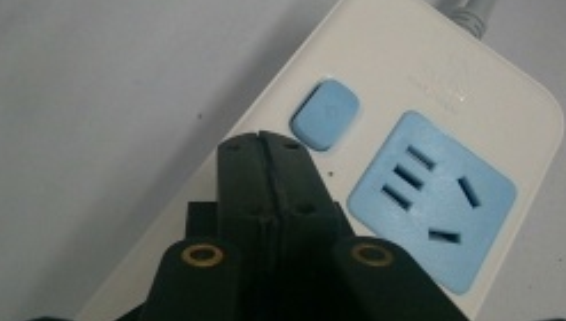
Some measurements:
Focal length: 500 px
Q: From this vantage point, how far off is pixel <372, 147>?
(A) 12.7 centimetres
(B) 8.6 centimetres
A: A
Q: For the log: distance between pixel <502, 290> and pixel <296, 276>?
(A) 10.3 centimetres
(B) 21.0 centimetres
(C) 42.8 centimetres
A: A
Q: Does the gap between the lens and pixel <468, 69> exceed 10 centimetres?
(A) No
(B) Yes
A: B
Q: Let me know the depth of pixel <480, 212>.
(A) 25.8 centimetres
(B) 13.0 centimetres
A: B
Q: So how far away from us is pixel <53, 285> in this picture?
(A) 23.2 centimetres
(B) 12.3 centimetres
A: B
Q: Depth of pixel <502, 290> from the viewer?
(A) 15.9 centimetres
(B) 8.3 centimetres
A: A
